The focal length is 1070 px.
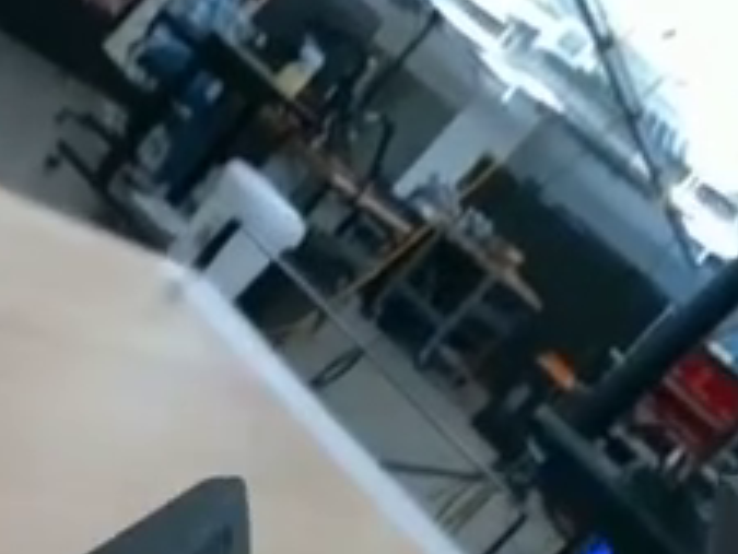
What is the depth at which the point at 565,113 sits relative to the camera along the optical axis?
4.88 metres

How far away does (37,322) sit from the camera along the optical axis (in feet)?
1.03

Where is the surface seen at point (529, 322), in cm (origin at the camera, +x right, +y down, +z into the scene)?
(74.9, 21.8, 492.2)

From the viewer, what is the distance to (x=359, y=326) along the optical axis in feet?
16.42

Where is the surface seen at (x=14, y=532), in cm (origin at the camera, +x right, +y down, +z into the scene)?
(-7.1, 5.2, 21.2)

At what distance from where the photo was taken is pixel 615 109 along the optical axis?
4.81 metres

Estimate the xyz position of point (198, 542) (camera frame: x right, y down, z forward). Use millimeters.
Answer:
(-14, 22, 87)

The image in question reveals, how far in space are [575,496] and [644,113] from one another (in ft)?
12.42

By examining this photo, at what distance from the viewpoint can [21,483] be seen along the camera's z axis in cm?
23.0

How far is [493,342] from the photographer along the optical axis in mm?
4955

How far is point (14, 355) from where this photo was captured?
284mm

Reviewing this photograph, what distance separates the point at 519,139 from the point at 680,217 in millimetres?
811

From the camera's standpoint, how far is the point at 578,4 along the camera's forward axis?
4.82m

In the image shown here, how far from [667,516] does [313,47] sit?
135.91 inches

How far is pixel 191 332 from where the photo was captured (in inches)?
16.81

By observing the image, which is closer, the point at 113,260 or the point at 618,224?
the point at 113,260

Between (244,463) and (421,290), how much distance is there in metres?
4.71

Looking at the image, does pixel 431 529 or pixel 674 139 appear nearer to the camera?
pixel 431 529

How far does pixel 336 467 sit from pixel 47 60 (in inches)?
220.23

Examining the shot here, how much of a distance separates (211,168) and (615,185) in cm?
180.9
